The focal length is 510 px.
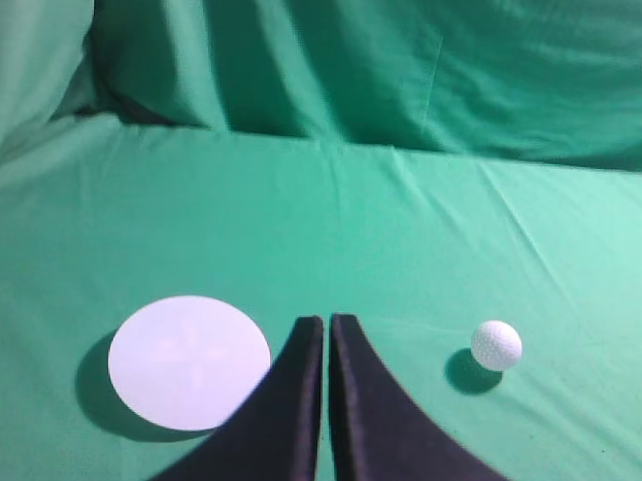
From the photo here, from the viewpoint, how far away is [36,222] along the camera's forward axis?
19.68 inches

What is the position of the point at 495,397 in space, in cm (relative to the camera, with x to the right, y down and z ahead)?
(14.0, 12.6, 41.6)

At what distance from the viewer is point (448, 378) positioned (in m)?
0.42

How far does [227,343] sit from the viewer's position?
412 millimetres

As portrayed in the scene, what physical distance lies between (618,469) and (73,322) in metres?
0.43

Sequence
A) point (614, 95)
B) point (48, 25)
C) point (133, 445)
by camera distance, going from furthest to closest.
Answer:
point (614, 95) → point (48, 25) → point (133, 445)

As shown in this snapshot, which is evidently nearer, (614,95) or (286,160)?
(286,160)

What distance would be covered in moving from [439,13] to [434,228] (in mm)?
305

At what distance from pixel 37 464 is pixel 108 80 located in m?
0.52

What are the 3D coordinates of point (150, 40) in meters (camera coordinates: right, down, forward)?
(-0.216, -0.254, 0.639)

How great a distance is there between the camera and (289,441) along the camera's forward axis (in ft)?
0.23

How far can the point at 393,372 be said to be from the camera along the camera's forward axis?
421 millimetres

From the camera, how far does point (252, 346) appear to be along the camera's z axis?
0.41 metres

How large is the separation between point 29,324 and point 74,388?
0.08m

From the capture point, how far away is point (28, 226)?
0.49 m

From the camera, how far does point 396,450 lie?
6.9 cm

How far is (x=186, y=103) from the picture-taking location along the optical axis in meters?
0.69

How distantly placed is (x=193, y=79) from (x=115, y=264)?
31.5cm

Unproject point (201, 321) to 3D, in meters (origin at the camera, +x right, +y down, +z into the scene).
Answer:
(-0.098, 0.067, 0.421)

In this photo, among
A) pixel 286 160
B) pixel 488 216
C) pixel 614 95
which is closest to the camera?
pixel 488 216

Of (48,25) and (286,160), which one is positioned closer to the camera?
(48,25)

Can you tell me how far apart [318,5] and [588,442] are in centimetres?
57.0

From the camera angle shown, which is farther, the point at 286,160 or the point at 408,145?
the point at 408,145
